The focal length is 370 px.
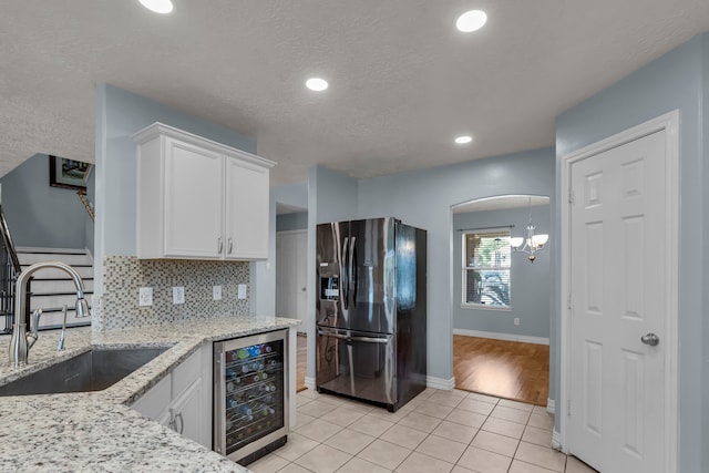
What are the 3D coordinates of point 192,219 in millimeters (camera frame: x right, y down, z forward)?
(-1043, -107, 2352)

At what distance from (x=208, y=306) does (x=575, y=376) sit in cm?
266

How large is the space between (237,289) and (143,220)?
3.05 feet

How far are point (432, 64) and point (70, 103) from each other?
8.04ft

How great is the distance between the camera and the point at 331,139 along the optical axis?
3.27 meters

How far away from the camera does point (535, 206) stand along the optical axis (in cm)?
641

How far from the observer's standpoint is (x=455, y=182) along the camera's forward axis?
4.05 m

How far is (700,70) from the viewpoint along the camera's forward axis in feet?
5.83

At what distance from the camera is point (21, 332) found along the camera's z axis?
1.42 meters

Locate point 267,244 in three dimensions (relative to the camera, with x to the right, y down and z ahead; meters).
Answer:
(-0.68, 0.06, 2.86)

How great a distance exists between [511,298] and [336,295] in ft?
13.9

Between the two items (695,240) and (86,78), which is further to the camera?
(86,78)

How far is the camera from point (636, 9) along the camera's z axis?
1.59 m

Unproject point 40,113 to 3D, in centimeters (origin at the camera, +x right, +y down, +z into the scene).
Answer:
(-231, -90, 269)

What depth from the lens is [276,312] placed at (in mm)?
6875

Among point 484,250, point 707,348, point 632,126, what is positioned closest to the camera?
point 707,348

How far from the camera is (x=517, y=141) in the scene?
3309 mm

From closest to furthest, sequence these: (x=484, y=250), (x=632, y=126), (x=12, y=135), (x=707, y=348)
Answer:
(x=707, y=348)
(x=632, y=126)
(x=12, y=135)
(x=484, y=250)

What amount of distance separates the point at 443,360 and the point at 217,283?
254 centimetres

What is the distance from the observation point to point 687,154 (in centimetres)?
183

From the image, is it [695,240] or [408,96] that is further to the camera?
[408,96]

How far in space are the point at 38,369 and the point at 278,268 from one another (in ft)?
18.7
